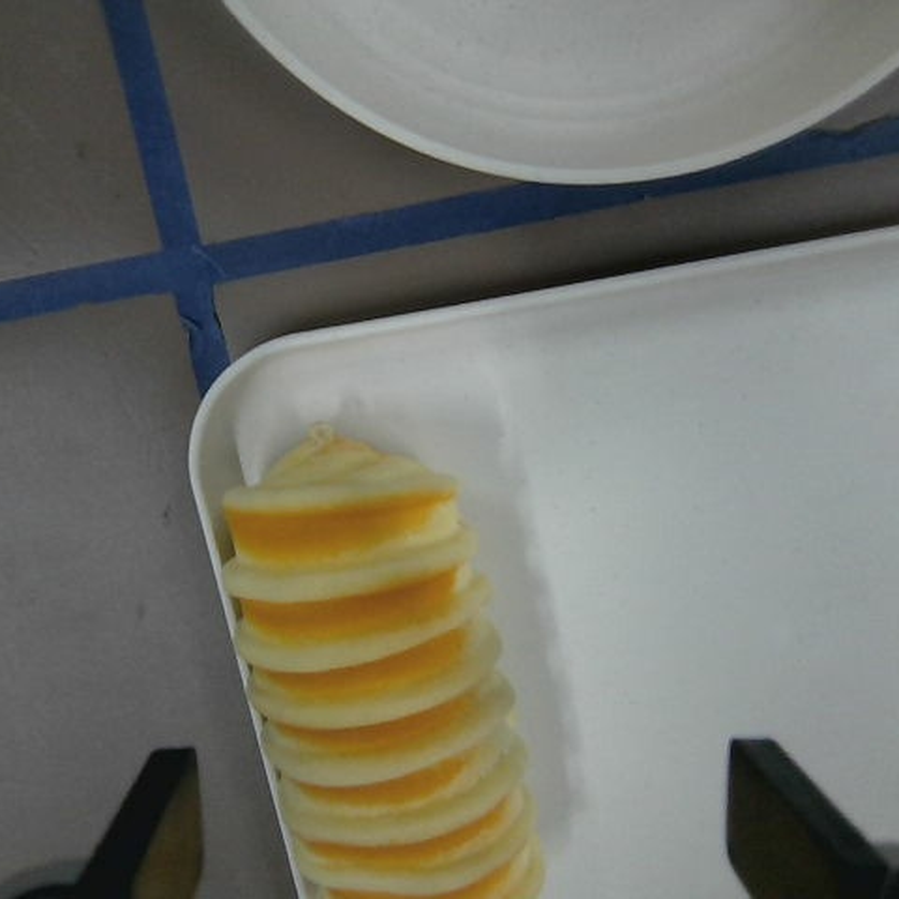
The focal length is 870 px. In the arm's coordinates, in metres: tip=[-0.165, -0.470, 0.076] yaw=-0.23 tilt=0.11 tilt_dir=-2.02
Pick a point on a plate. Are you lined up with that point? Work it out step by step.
Plate: pixel (720, 463)
Going straight down, the gripper lands at: (448, 648)
Error right in the image: about 0.073 m
Error up in the image: about 0.036 m
Image right, in the arm's axes = (cos(yaw), sin(yaw)) = (cos(-0.23), sin(-0.23)) = (0.974, -0.228)
Image up, in the arm's axes = (-sin(yaw), cos(yaw)) = (0.228, 0.974)
Move = error right * image right + error up * image up = 0.073 * (0.974, -0.228) + 0.036 * (0.228, 0.974) = (0.079, 0.018) m
Goal = tip + move = (-0.165, -0.470) + (0.079, 0.018) = (-0.086, -0.452) m
Distance to move = sqrt(0.079^2 + 0.018^2) = 0.081 m
Lined up (within 0.02 m)? 0.081 >= 0.02, so no
